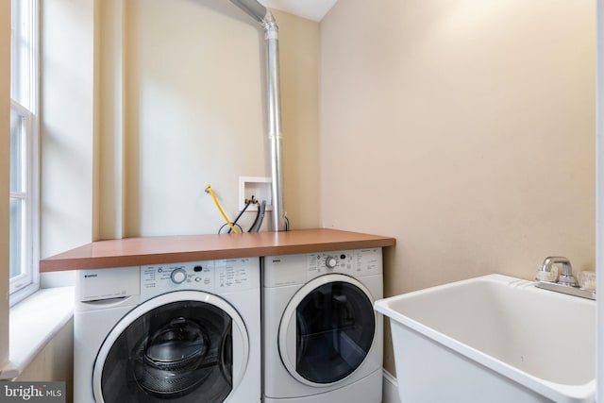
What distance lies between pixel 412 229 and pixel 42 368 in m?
1.52

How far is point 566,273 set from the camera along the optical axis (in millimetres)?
696

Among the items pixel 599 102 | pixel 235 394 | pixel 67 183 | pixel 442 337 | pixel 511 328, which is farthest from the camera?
pixel 67 183

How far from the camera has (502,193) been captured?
896 mm

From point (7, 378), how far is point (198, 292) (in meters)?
0.53

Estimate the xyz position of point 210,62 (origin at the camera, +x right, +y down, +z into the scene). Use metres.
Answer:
(-0.64, -0.98, 1.80)

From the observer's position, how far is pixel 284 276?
1202 mm

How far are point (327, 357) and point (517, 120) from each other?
1304 mm

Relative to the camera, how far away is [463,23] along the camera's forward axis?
1014 mm

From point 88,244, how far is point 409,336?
1491 millimetres

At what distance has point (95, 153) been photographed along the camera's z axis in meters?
1.41

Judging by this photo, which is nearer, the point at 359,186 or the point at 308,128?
the point at 359,186

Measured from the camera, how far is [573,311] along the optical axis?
64 centimetres

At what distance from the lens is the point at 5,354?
2.19 ft

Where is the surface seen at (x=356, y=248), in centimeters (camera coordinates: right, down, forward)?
(28, 24, 131)

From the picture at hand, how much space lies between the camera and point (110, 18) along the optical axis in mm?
1507

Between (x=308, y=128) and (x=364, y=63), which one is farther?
(x=308, y=128)

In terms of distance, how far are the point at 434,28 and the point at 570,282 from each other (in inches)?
43.2

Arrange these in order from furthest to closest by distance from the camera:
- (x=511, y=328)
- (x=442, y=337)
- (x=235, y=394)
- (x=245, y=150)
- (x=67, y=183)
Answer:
(x=245, y=150) → (x=67, y=183) → (x=235, y=394) → (x=511, y=328) → (x=442, y=337)

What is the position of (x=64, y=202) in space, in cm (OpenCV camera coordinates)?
(-123, 0, 132)

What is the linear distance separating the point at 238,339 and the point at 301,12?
2.30 metres

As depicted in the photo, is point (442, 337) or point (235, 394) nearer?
point (442, 337)

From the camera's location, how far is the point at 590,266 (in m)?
0.69
